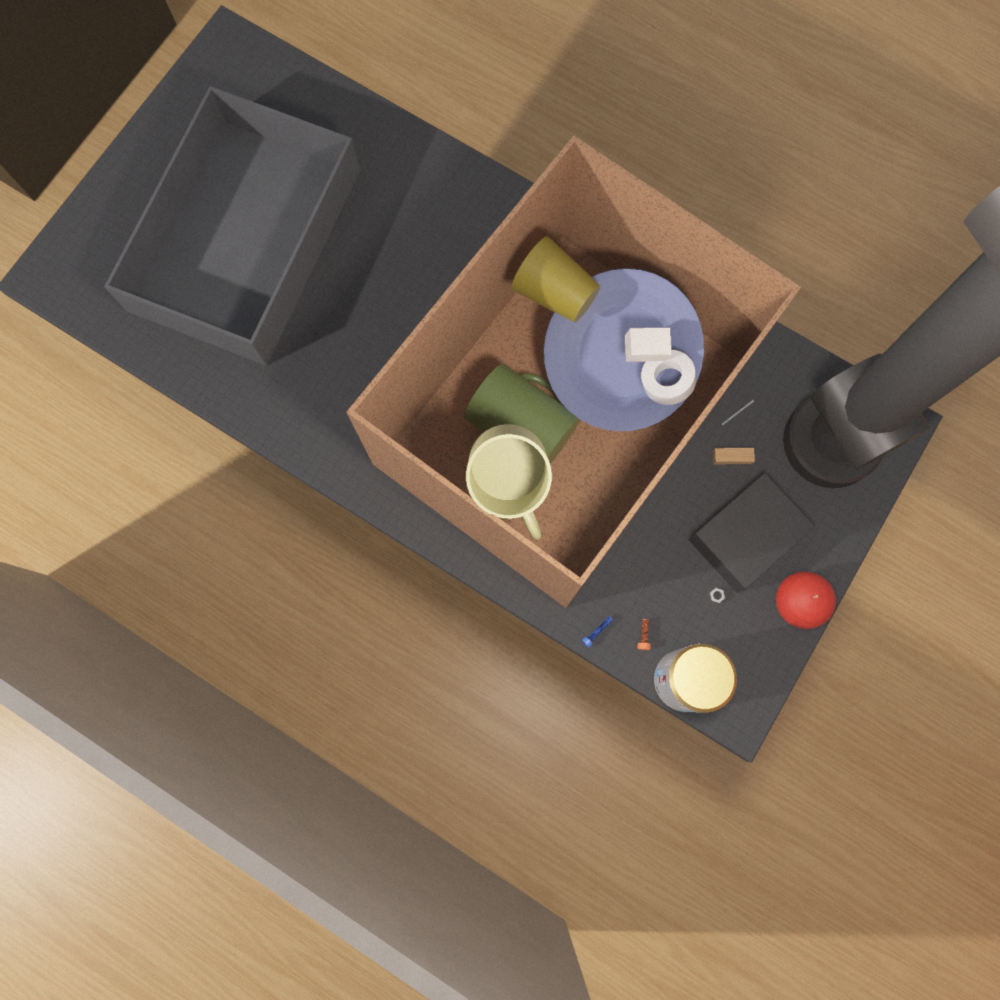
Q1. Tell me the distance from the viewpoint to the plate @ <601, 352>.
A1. 1.14 m

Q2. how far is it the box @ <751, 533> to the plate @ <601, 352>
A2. 0.28 m

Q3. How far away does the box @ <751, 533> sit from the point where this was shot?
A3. 1.13 m

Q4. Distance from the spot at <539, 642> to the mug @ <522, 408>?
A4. 0.76 m

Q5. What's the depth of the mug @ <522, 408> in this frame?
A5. 1.12 m

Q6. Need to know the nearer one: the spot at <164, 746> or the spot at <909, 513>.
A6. the spot at <164, 746>

